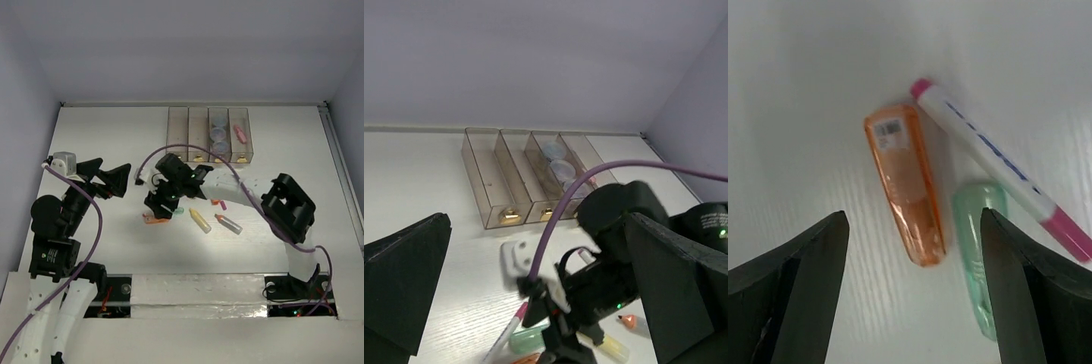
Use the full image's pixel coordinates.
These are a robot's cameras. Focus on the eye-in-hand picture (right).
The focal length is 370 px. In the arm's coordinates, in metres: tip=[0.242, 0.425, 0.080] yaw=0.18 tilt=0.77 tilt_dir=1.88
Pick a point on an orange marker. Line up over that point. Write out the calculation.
Orange marker: pixel (906, 183)
Spot straight below the gripper: (926, 199)
Error right in the image ~ -0.011 m
Error up in the image ~ 0.008 m
Image right, in the arm's axes = (cos(yaw), sin(yaw)) = (cos(0.18), sin(0.18)) = (0.984, 0.179)
Image up, in the arm's axes = (-sin(yaw), cos(yaw)) = (-0.179, 0.984)
Move = error right * image right + error up * image up = -0.011 * (0.984, 0.179) + 0.008 * (-0.179, 0.984) = (-0.012, 0.006) m
New position = tip + move = (0.242, 0.425) + (-0.012, 0.006) = (0.230, 0.431) m
Distance to move = sqrt((-0.012)**2 + 0.006**2) = 0.013 m
Lined up already (within 0.02 m)? 0.013 < 0.02, so yes
